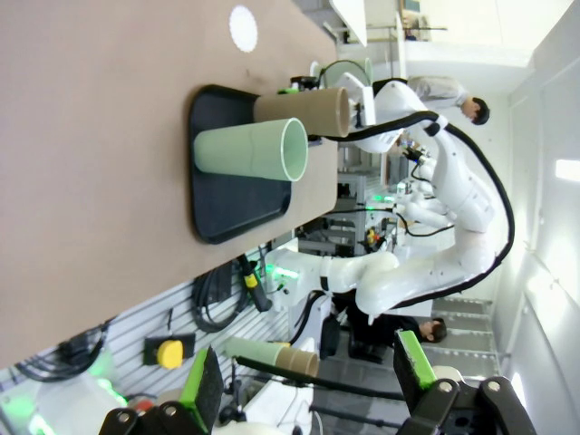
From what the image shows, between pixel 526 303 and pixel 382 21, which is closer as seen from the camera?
pixel 526 303

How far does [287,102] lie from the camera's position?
54.7 centimetres

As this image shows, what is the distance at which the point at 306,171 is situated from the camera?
90.2 cm

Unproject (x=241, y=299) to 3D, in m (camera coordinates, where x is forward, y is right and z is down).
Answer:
(0.911, -0.136, 0.214)

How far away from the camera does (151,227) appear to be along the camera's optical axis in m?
0.425

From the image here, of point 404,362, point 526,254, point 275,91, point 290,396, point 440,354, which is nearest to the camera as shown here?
point 404,362

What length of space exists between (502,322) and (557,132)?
2.844 metres

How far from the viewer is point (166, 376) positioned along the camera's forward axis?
2.144 feet

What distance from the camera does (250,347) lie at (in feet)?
2.766

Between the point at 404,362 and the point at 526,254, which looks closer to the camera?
the point at 404,362

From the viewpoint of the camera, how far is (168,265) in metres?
0.460

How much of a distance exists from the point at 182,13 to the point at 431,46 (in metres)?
3.852

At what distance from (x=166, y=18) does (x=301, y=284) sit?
2.761ft

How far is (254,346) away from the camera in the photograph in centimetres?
83.9

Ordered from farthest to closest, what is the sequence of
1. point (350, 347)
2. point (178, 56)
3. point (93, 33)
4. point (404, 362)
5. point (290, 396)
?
point (350, 347)
point (290, 396)
point (178, 56)
point (93, 33)
point (404, 362)

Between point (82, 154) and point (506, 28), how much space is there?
5022 mm

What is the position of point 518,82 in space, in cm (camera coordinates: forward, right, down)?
(347.3, 316.0, -194.0)

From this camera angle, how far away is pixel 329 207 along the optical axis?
1096mm

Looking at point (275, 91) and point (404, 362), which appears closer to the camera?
point (404, 362)

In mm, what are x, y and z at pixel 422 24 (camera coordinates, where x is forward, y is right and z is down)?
(3741, 1848, -2772)

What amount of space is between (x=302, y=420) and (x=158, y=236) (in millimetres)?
1241

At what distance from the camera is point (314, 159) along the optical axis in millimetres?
951

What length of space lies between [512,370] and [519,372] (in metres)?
0.277
